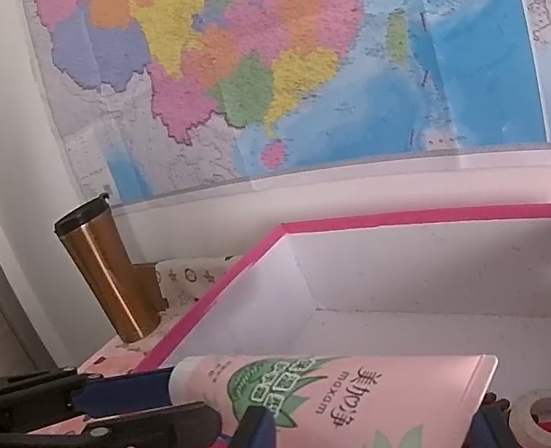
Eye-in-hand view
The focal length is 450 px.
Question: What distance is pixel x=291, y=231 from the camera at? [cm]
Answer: It's about 44.0 centimeters away.

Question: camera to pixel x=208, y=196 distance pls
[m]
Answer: 0.581 meters, roughly.

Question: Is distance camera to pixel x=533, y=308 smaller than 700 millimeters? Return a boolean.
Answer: True

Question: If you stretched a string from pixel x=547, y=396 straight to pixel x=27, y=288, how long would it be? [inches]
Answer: That's roughly 61.6 inches.

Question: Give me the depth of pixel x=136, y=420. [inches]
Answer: The camera is 5.9 inches from pixel x=136, y=420.

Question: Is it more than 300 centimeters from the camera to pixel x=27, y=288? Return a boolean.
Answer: False

